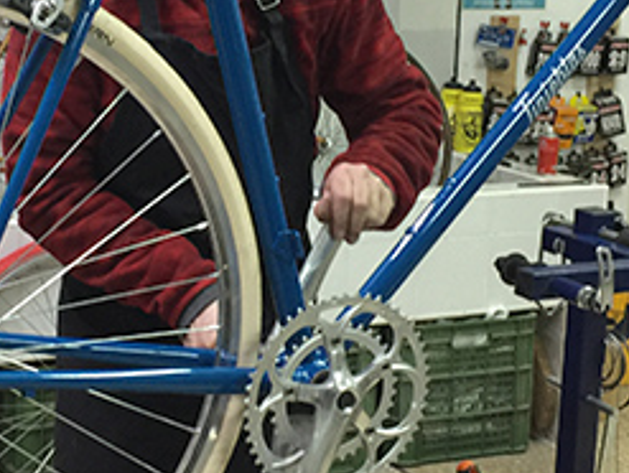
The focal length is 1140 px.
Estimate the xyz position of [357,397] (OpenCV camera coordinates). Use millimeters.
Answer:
(40, 156, 1116)

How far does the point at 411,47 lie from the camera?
352cm

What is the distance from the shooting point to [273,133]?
4.24ft

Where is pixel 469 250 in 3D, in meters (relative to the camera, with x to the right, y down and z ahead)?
(0.38, 0.03, 2.91)

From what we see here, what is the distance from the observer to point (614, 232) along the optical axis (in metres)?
1.40

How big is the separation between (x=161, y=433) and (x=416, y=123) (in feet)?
1.55

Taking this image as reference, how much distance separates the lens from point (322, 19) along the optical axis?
1.30 meters

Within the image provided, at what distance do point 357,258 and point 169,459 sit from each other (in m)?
1.42

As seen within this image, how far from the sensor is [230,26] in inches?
41.9

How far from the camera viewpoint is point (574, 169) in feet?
12.2

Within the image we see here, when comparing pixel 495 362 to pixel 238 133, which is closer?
pixel 238 133

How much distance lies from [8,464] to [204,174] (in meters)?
1.76

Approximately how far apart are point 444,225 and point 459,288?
1712 mm

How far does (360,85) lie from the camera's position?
1.35m

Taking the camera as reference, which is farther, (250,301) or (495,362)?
(495,362)

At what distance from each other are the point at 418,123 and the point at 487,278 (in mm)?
1679

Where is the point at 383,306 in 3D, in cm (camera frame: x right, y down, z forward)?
(6, 7, 111)

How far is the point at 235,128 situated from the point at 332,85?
0.30 metres

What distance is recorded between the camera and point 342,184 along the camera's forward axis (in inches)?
45.6

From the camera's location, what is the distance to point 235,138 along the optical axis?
119 cm

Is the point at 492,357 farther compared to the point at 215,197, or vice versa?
the point at 492,357
